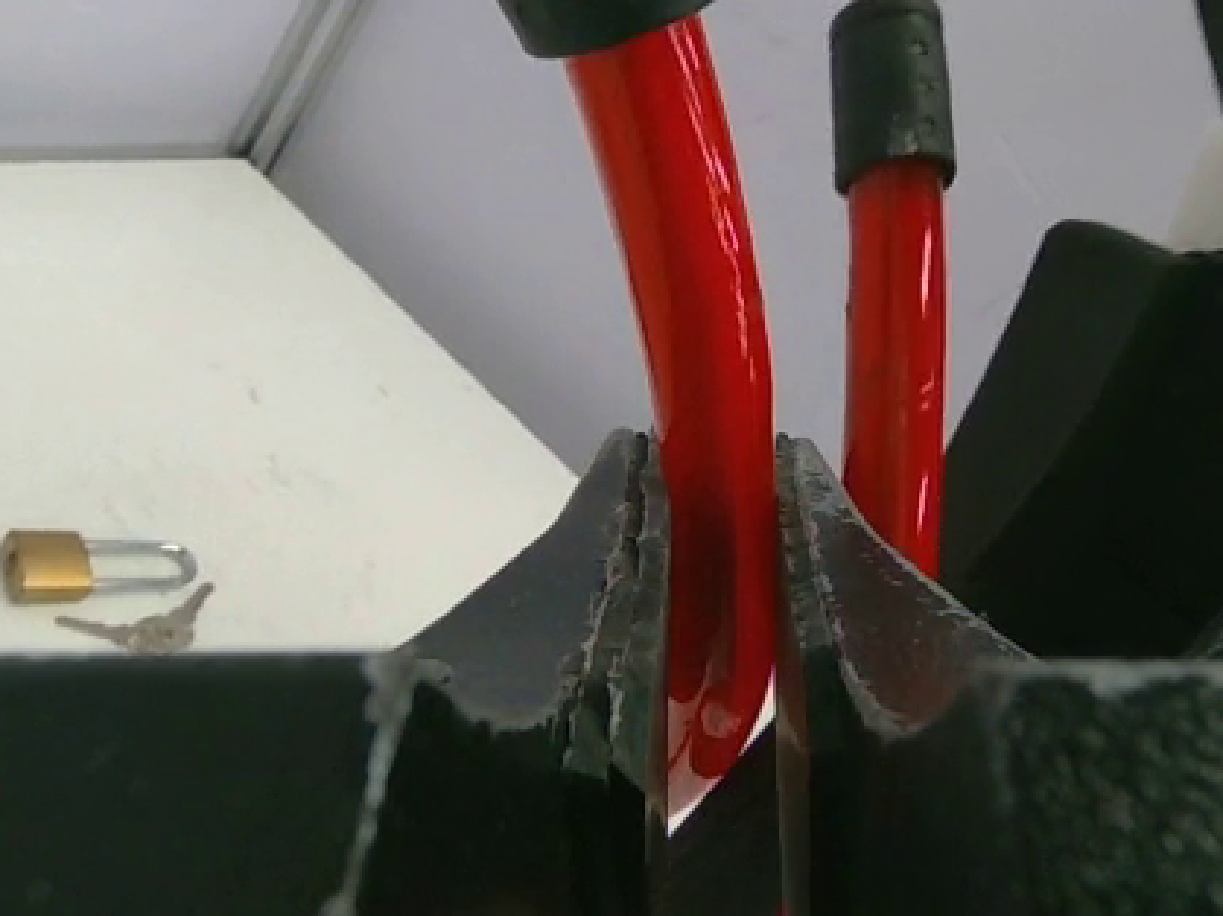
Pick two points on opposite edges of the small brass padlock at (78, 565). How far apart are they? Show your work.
Actual span ≈ 7.4 cm
Opposite edges: (4, 565), (194, 565)
Span in the image = 194 - 4 = 190 px
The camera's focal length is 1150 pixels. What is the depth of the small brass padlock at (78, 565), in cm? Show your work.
Distance from the camera = focal length × actual span / span in the image = 1150 × 7.4 / 190 = 44.8 cm
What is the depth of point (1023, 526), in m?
0.159
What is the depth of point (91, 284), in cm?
60.3
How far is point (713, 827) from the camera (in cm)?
14.4
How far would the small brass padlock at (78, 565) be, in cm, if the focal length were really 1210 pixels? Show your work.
Distance from the camera = focal length × actual span / span in the image = 1210 × 7.4 / 190 = 47.1 cm
